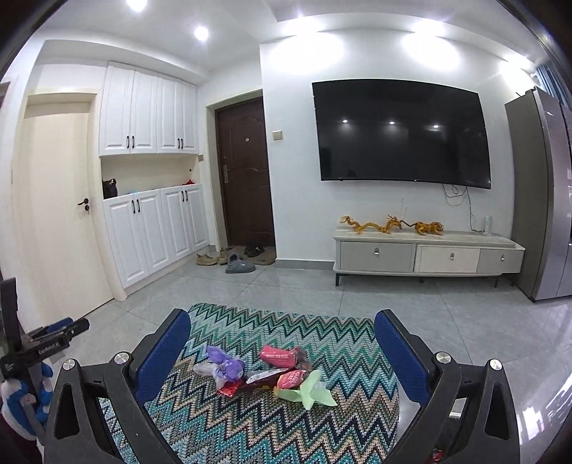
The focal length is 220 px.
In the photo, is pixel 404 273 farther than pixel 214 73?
No

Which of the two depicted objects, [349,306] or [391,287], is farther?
[391,287]

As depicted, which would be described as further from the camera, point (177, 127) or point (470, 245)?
point (177, 127)

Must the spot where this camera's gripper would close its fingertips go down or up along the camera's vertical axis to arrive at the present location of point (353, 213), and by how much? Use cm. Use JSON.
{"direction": "up", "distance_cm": 33.3}

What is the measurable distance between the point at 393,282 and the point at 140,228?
2.32 meters

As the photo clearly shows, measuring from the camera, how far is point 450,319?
106.0cm

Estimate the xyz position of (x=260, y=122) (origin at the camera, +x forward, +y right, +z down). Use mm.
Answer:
(2334, -275, -1521)

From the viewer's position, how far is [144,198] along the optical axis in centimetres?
178.4

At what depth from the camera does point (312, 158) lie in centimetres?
172.0

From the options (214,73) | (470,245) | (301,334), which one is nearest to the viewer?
(301,334)

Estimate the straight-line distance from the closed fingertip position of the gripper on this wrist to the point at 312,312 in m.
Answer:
1.33

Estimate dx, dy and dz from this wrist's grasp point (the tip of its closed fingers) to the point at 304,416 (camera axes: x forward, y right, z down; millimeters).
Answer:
(161, 34, 244)

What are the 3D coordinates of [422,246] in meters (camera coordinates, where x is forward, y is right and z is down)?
(1.389, 1.030, -0.016)

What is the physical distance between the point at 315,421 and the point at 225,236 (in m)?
2.78

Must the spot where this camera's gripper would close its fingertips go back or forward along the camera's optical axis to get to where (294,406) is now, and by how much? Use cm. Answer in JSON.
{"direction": "forward", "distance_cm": 18.3}

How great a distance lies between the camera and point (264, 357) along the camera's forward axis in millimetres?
407

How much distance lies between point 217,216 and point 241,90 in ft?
5.36

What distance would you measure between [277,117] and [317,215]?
0.95m

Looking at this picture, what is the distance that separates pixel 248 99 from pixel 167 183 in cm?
140.7

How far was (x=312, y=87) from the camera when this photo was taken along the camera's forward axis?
145.5 cm

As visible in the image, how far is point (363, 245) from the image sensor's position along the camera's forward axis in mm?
1529

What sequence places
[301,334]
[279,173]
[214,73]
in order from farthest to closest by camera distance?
1. [214,73]
2. [279,173]
3. [301,334]

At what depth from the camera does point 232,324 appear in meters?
0.56

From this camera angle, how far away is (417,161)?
1.39m

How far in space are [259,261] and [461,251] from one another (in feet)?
6.40

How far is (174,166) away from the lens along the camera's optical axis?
2.29m

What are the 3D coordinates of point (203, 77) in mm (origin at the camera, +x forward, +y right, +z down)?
(2009, -1005, -2170)
